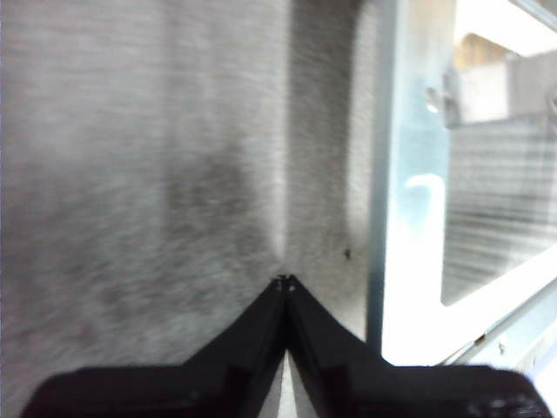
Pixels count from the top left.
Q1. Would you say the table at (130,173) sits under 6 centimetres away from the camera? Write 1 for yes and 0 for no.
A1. 0

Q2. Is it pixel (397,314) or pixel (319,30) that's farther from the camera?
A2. Pixel (319,30)

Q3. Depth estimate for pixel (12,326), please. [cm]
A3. 9 centimetres

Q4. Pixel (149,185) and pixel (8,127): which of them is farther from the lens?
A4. Pixel (149,185)

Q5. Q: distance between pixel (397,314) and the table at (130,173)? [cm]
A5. 8 centimetres

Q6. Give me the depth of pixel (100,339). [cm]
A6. 10 centimetres

